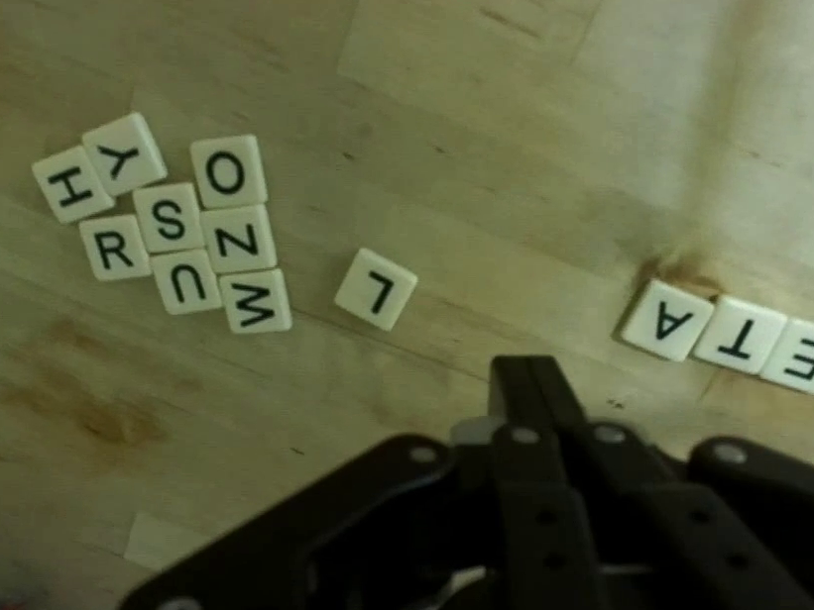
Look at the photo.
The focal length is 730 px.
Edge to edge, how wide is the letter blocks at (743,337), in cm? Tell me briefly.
Something like 1.8 centimeters.
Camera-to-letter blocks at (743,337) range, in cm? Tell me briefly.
Close to 19.7 centimeters.
